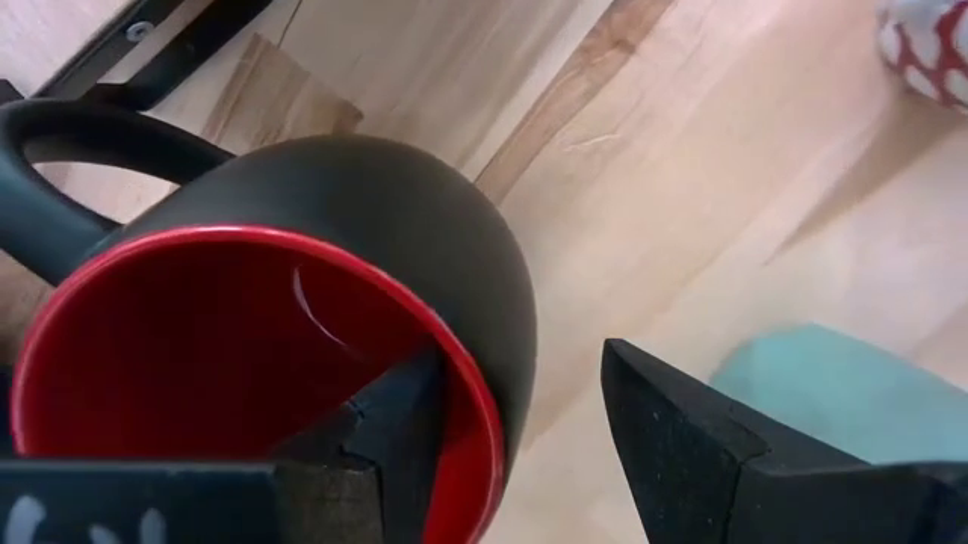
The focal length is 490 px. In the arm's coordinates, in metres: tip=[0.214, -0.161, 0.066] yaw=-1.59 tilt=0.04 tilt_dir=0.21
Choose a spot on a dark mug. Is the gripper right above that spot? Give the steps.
Dark mug: pixel (324, 254)
Going straight down, the gripper lands at: (532, 361)
Error right in the image: about -0.034 m
Error up in the image: about 0.032 m
Image right, in the arm's axes = (cos(yaw), sin(yaw)) = (cos(-1.59), sin(-1.59)) = (-0.019, -1.000)
Image up, in the arm's axes = (-sin(yaw), cos(yaw)) = (1.000, -0.019)
Move = error right * image right + error up * image up = -0.034 * (-0.019, -1.000) + 0.032 * (1.000, -0.019) = (0.033, 0.033) m
Goal = tip + move = (0.214, -0.161) + (0.033, 0.033) = (0.247, -0.128) m
Length of the move = sqrt(0.033^2 + 0.033^2) = 0.047 m
Lined up (within 0.02 m)? 0.047 >= 0.02, so no
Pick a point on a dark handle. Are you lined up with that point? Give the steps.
Dark handle: pixel (52, 129)
Going straight down, the gripper lands at: (532, 361)
Error right in the image: about -0.101 m
Error up in the image: about 0.050 m
Image right, in the arm's axes = (cos(yaw), sin(yaw)) = (cos(-1.59), sin(-1.59)) = (-0.019, -1.000)
Image up, in the arm's axes = (-sin(yaw), cos(yaw)) = (1.000, -0.019)
Move = error right * image right + error up * image up = -0.101 * (-0.019, -1.000) + 0.050 * (1.000, -0.019) = (0.052, 0.100) m
Goal = tip + move = (0.214, -0.161) + (0.052, 0.100) = (0.266, -0.061) m
Length of the move = sqrt(0.052^2 + 0.100^2) = 0.113 m
Lined up (within 0.02 m)? 0.113 >= 0.02, so no
